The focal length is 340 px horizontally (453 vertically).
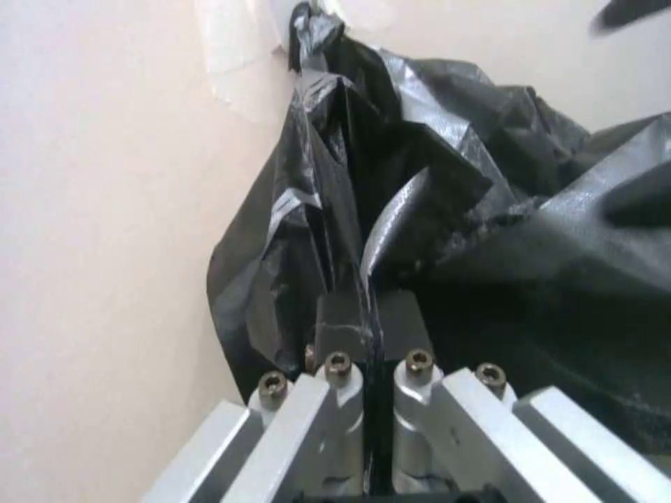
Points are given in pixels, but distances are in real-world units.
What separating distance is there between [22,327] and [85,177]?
0.079 metres

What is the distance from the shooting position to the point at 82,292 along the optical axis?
0.212 metres

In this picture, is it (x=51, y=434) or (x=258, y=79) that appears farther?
(x=258, y=79)

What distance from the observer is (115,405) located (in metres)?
0.206

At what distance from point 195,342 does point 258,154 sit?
113mm

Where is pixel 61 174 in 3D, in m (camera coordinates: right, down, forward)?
(-0.182, -0.040, 0.224)

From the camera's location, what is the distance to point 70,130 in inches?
9.11

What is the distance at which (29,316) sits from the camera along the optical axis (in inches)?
7.99

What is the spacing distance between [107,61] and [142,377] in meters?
0.173

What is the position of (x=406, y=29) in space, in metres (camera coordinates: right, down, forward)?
(0.065, -0.153, 0.308)

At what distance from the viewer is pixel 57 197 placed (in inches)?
8.69

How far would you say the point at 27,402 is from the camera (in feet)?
0.641

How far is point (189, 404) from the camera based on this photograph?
21.5 centimetres

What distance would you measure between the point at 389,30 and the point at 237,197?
0.580ft

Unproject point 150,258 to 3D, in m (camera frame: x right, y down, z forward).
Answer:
(-0.124, 0.002, 0.228)

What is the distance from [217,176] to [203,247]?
1.65 inches

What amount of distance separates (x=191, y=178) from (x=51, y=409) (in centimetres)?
13.5

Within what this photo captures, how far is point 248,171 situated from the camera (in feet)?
0.839

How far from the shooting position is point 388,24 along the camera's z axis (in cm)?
30.4
